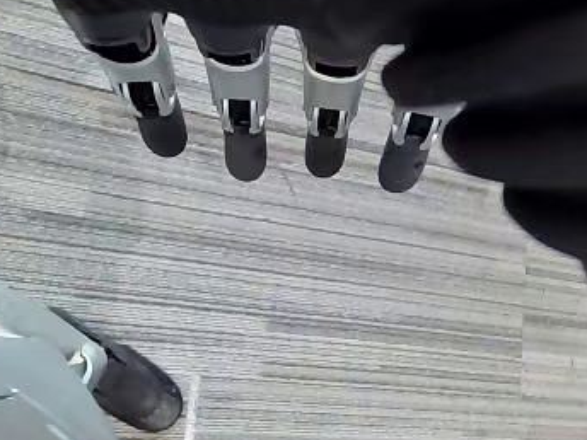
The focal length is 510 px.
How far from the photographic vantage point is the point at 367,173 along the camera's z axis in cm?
70.0

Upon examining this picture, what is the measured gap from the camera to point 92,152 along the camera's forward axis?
61.9 centimetres

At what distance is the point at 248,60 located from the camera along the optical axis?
0.481ft

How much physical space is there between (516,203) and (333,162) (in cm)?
13.2

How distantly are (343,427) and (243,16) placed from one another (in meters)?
0.636

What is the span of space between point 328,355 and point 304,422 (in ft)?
0.281

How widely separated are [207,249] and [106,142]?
16.8cm

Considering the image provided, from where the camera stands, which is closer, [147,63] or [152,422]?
[147,63]

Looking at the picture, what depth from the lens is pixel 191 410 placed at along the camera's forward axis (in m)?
0.606

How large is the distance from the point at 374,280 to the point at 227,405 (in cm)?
24.2

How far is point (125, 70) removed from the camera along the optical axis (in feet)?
0.449

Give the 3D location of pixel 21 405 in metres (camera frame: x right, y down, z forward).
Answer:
(-0.090, 0.062, 0.179)

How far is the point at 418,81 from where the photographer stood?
65 millimetres

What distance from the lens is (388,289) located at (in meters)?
0.685

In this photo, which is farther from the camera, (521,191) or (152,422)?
(152,422)

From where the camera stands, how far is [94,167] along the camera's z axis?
61.7 cm

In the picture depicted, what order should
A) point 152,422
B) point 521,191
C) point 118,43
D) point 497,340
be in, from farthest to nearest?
1. point 497,340
2. point 152,422
3. point 118,43
4. point 521,191

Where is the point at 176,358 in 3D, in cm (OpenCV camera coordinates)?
(-13.5, 16.4, 61.0)

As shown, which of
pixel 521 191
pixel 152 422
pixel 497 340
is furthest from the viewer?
pixel 497 340

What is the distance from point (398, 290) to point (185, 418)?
311mm

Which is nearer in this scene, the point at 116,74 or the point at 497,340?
the point at 116,74

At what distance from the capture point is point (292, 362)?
0.641 m

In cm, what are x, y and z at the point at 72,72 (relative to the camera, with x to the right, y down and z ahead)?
(-25.1, -16.8, 62.6)
